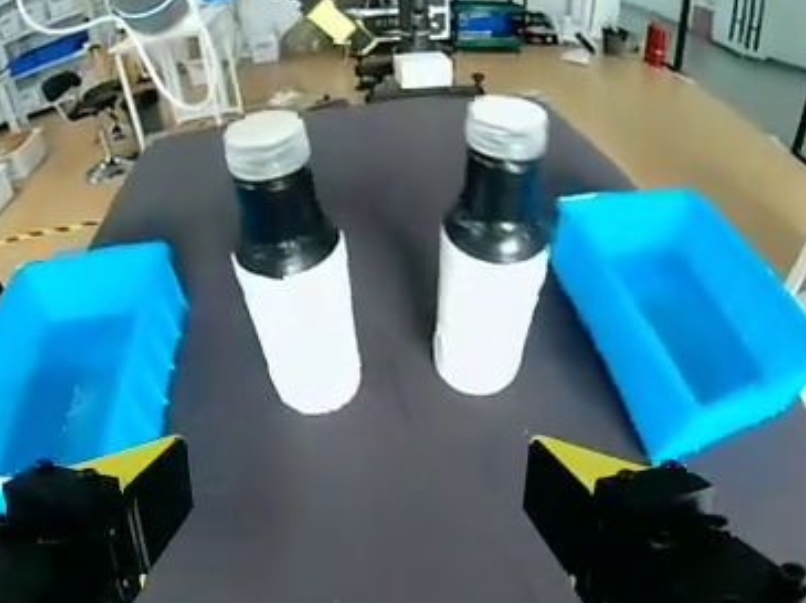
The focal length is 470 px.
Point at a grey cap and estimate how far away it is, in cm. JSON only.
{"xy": [263, 146], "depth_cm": 19.7}
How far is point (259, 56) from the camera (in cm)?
361.6
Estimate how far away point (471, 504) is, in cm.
26.4
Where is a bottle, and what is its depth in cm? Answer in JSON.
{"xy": [288, 257], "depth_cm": 22.9}
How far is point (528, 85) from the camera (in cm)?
293.0
